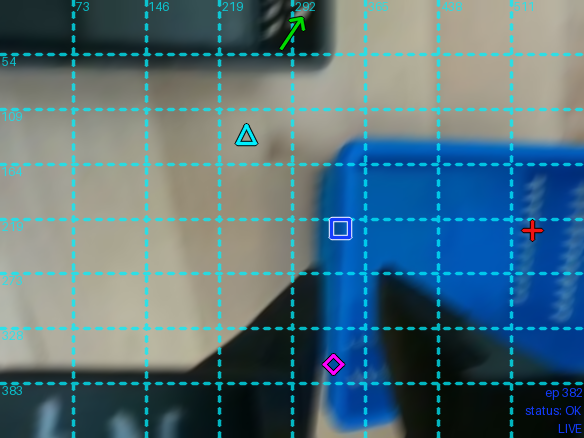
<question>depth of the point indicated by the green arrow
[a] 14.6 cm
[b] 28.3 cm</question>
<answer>a</answer>
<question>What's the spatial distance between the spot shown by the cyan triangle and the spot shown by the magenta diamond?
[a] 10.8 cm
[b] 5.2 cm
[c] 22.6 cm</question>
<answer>a</answer>
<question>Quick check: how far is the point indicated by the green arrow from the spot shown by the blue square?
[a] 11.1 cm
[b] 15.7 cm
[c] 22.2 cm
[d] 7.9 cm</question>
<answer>d</answer>
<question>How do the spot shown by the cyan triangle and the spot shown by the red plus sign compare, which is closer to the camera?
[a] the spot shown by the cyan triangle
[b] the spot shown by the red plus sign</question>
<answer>a</answer>
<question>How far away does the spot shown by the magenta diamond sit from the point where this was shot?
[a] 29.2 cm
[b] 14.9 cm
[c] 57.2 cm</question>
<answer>b</answer>
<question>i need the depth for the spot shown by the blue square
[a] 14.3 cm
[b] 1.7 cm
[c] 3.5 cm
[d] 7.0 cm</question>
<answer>a</answer>
